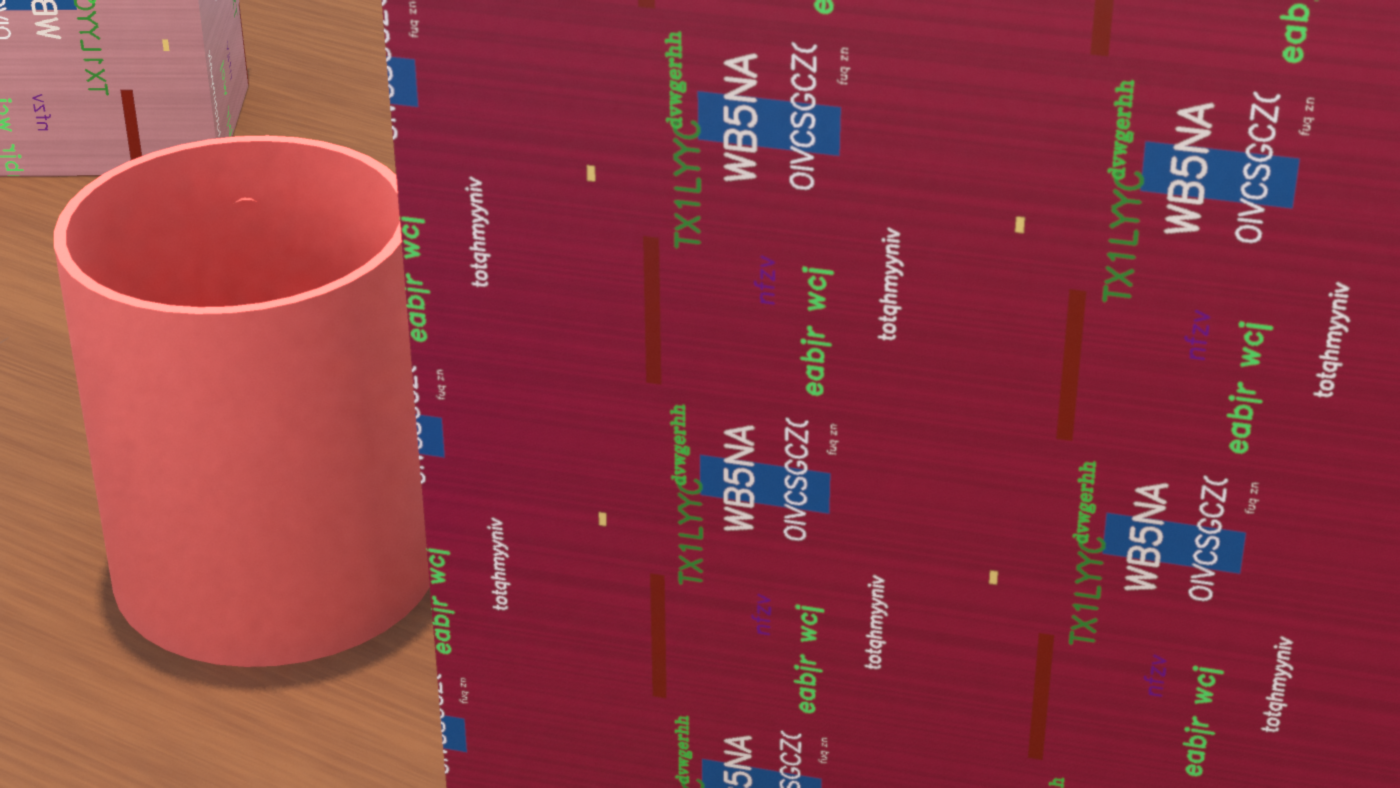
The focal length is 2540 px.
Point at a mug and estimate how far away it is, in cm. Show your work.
Pixel: (251, 402)
Endpoints: (219, 138), (262, 665)
Apparent size = sqrt((262 - 219)^2 + (665 - 138)^2) = 529 px
True size ≈ 14.4 cm
Depth = focal length * true size / apparent size = 2540 * 14.4 / 529 = 69.1 cm
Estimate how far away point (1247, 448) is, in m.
0.47
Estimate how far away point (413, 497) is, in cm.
68.6
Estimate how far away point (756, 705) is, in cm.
52.9
